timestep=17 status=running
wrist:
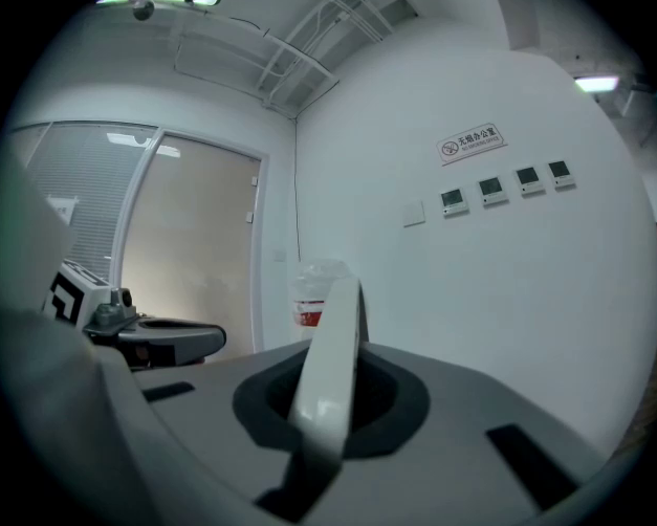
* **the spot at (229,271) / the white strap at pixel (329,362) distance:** 1192 mm
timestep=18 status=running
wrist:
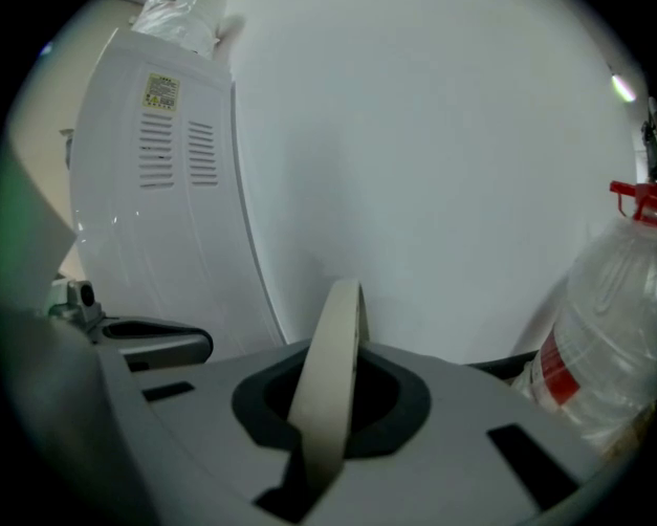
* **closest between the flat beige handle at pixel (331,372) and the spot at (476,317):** the flat beige handle at pixel (331,372)
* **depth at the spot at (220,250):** 246 mm
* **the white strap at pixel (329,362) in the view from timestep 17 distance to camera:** 68 mm
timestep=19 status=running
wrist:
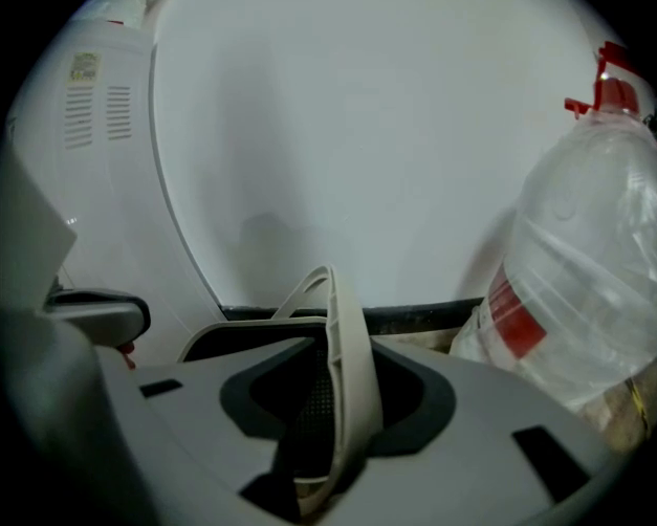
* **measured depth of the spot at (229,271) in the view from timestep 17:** 1029 mm
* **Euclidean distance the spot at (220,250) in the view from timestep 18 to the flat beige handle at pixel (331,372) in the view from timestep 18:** 273 mm
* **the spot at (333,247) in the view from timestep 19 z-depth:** 261 mm
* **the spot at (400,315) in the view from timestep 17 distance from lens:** 565 mm
